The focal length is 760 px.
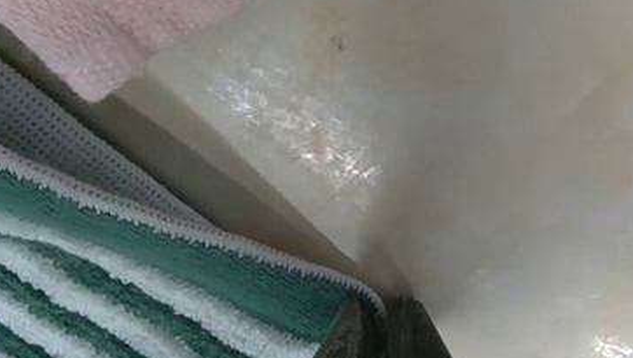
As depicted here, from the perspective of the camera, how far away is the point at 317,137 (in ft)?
0.426

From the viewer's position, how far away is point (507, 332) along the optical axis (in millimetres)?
145

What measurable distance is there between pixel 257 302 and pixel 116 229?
0.030 meters

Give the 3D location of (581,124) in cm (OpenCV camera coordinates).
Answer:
(4.2, -0.9, 11.6)

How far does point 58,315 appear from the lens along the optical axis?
0.162 meters

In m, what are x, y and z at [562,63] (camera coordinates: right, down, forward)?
(0.037, -0.017, 0.111)

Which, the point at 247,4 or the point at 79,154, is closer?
the point at 247,4

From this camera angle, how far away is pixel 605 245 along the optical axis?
12.8 centimetres

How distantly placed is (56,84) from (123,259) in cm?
3.5

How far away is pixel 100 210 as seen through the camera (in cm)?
14.2

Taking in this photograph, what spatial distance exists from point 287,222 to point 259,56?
0.110 ft

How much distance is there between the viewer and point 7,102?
0.138 m

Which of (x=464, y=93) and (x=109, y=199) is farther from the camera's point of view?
(x=109, y=199)

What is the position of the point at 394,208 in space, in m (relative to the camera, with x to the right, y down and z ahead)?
(0.014, 0.005, 0.135)

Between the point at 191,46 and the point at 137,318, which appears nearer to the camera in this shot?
the point at 191,46

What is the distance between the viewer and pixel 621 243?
0.127 metres

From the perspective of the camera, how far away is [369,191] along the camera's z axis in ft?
0.438

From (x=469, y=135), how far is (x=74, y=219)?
0.074 m

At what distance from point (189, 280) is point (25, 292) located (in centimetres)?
3.6

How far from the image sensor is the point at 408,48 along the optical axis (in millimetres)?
116

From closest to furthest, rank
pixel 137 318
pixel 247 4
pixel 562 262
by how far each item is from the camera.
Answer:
pixel 247 4 < pixel 562 262 < pixel 137 318

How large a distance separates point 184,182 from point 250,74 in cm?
2.8

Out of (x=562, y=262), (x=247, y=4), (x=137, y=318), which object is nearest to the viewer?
(x=247, y=4)
